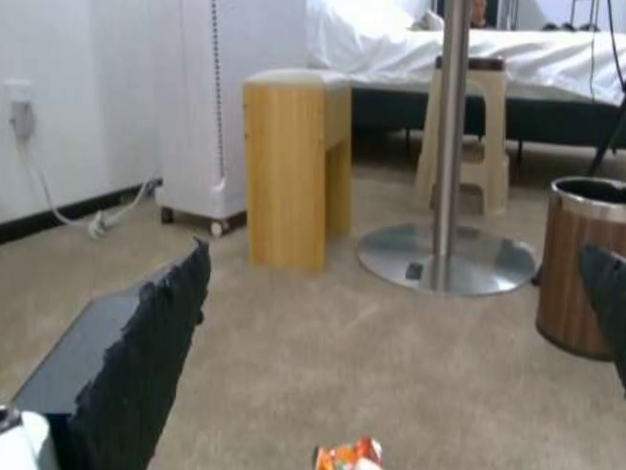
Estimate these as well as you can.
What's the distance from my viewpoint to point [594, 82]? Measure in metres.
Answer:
about 1.786 m
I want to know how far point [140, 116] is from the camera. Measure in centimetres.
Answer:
about 196.2 cm
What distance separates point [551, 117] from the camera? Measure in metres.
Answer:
about 1.903 m
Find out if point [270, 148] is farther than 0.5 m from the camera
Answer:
yep
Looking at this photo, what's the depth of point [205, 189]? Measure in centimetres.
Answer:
about 139.9 cm
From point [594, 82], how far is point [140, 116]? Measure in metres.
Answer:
about 1.834 m
